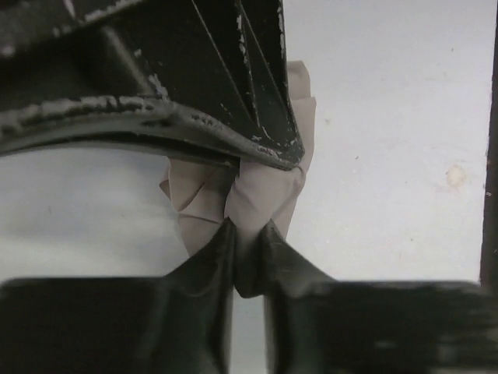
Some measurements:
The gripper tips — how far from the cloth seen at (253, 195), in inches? 1.1 inches
